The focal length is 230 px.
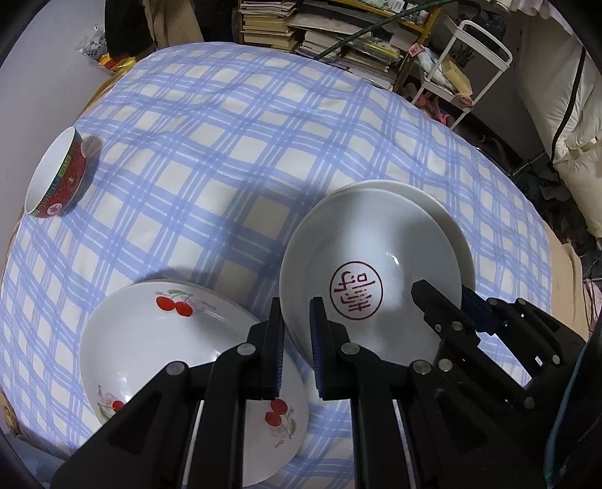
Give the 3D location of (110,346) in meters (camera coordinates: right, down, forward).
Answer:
(-0.159, 0.087, 0.135)

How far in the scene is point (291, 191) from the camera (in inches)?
7.69

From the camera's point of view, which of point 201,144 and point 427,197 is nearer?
point 427,197

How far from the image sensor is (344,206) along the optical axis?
5.23 inches

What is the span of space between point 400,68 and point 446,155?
2.453 ft

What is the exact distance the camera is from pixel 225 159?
7.89 inches

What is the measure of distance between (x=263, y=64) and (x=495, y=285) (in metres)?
0.417

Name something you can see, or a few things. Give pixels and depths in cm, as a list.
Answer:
- white red-stamped ceramic bowl [370,264]: 15.4 cm

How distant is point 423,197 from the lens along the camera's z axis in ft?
0.440

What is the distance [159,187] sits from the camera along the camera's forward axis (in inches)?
7.27

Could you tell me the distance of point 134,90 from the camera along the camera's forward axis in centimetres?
22.3

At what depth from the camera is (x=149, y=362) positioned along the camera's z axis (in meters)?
0.146

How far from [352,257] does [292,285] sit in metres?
0.052

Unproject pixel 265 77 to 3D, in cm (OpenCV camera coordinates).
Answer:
(-4.1, -21.5, 24.1)

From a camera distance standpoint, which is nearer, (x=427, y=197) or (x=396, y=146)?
(x=427, y=197)

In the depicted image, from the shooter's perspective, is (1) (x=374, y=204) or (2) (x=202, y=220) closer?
(1) (x=374, y=204)

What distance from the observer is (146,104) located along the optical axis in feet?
0.707

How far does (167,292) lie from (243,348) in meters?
0.093
